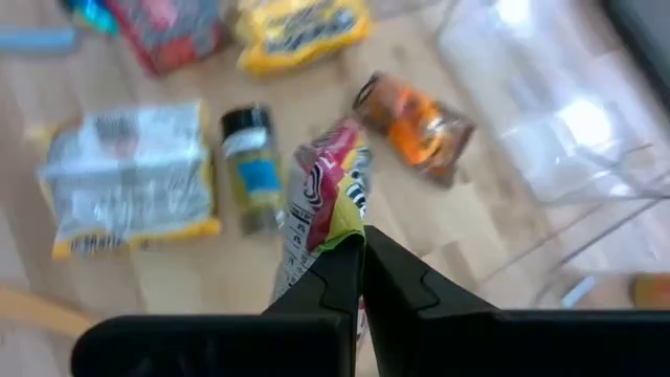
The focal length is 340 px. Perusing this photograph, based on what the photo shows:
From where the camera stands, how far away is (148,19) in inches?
10.91

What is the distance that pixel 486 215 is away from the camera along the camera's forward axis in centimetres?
33.0

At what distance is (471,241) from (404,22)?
24.2cm

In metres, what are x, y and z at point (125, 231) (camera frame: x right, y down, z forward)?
(-0.155, 0.033, 0.251)

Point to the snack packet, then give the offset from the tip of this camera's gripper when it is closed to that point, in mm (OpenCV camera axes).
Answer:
[337, 233], offset (-9, -6, -15)

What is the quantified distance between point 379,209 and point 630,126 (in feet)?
1.034

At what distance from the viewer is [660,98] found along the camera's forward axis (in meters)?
0.396

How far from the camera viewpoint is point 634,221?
0.353 m

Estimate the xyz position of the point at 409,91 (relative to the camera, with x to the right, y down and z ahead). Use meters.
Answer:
(0.072, -0.091, 0.319)

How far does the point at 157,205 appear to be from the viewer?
251 mm

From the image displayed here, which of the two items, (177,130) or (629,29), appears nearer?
(177,130)

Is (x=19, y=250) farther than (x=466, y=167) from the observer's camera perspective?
No

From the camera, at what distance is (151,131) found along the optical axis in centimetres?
25.8

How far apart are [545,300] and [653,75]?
30.6cm

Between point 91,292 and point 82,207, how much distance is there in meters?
0.071

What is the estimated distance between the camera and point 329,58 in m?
0.344

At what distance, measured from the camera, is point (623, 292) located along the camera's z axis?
33.2cm

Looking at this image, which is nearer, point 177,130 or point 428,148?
point 177,130
